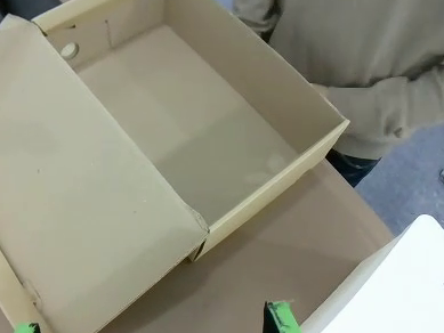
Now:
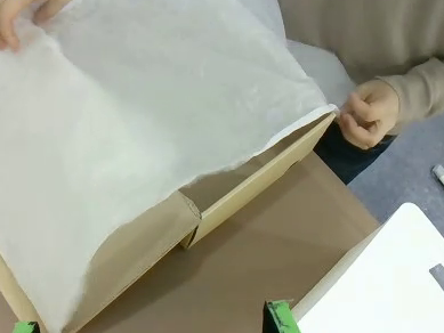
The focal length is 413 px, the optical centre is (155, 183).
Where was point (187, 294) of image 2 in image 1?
[194, 308]
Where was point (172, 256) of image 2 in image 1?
[179, 270]
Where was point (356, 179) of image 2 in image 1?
[363, 182]
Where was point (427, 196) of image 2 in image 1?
[436, 200]
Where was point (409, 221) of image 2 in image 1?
[425, 234]
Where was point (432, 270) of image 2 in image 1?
out of view
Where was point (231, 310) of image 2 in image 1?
[239, 325]
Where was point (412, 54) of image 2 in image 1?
[427, 57]
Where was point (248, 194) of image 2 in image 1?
[258, 204]
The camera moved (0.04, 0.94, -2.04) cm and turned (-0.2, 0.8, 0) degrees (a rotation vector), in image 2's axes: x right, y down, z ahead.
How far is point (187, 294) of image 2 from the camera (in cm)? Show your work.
Match in image 1: (194, 308)
Lens distortion: too large to triangulate
Depth by eye: about 46.9 cm
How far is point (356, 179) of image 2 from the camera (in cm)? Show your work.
Match in image 1: (363, 182)
Lens distortion: too large to triangulate
Depth by eye: about 147.4 cm
